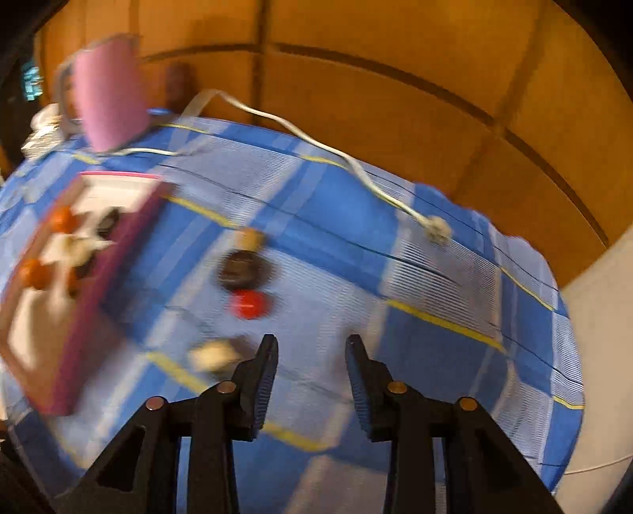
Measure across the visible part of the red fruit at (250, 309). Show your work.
True size ≈ 2.5 cm
Edge pixels: (250, 289), (250, 320)
Size in pixels = 320 − 289 = 31 px
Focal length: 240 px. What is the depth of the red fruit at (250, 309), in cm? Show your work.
Depth = focal length × true size / size in pixels = 240 × 2.5 / 31 = 19.4 cm
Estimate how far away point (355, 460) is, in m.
0.151
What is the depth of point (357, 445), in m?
0.159
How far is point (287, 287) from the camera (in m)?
0.224
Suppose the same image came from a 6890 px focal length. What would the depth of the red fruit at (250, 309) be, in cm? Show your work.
Depth = focal length × true size / size in pixels = 6890 × 2.5 / 31 = 555.6 cm
